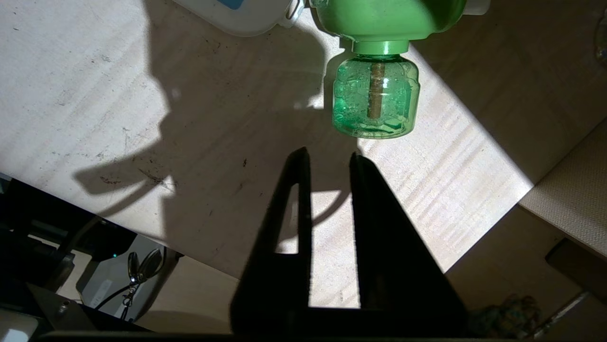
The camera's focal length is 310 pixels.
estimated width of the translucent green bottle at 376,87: 4.1 centimetres
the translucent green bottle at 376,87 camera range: 14.5 centimetres
